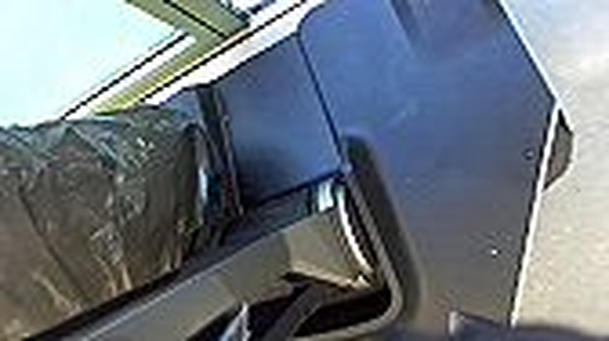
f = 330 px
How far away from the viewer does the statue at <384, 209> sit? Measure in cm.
Can't see any statue

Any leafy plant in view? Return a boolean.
False

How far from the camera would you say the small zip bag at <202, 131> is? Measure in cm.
No small zip bag in this image

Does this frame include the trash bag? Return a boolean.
True

